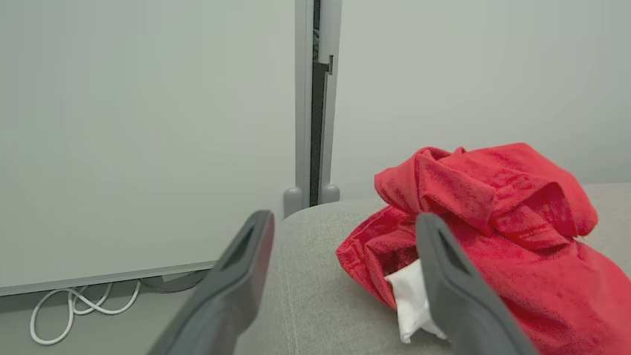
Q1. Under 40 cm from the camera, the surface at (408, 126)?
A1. Nope.

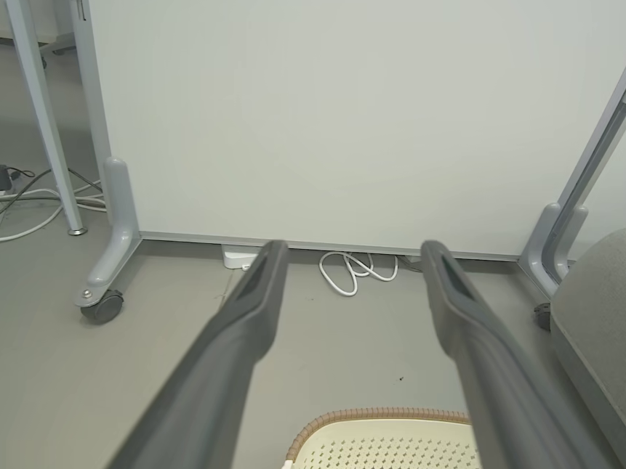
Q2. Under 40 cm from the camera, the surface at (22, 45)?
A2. Nope.

